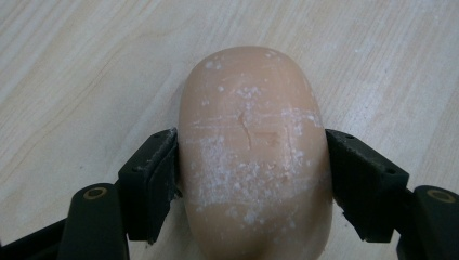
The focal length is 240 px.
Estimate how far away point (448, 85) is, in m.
0.112
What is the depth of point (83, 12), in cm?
11.8
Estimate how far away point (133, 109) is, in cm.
11.0
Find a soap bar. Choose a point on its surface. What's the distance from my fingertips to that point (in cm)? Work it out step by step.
Where the fingertips would meet: at (250, 143), depth ≈ 11.2 cm
Soap bar: at (256, 179), depth ≈ 7.1 cm
Ahead = object depth − fingertip depth = 7.1 − 11.2 = -4.1 cm
Right of the fingertips ≈ -0.2 cm
Down from the fingertips ≈ 0.8 cm
Distance = √(ahead² + right² + down²) = √((-4.1)² + (-0.2)² + 0.8²) = 4.2 cm
